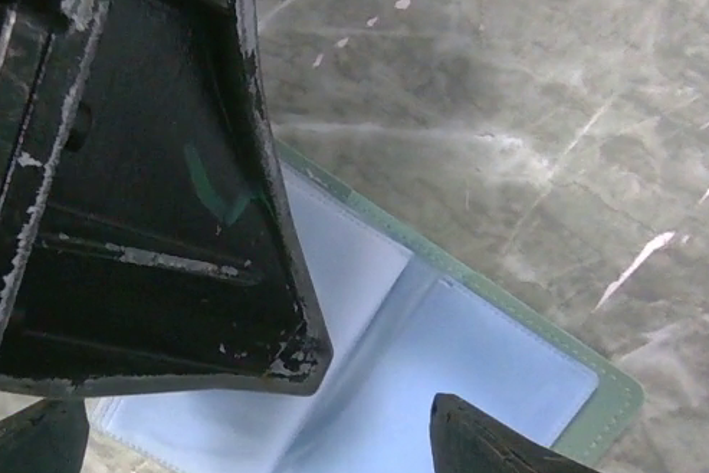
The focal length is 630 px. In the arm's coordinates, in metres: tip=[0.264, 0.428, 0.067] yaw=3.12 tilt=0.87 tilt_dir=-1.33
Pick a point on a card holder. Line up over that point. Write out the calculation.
Card holder: at (319, 459)
Going straight down, the gripper lands at: (310, 380)
Offset right in the image: about 0.006 m
Offset up in the image: about -0.024 m
Image right, in the arm's axes = (cos(yaw), sin(yaw)) = (cos(3.12), sin(3.12)) = (-1.000, 0.022)
Image up, in the arm's axes = (-sin(yaw), cos(yaw)) = (-0.022, -1.000)
Move = offset right * image right + offset up * image up = 0.006 * (-1.000, 0.022) + (-0.024) * (-0.022, -1.000) = (-0.005, 0.024) m
New position = tip + move = (0.264, 0.428) + (-0.005, 0.024) = (0.259, 0.452) m
Length of the move = sqrt((-0.005)^2 + 0.024^2) = 0.025 m
Already lined up (within 0.02 m)? 0.025 >= 0.02, so no
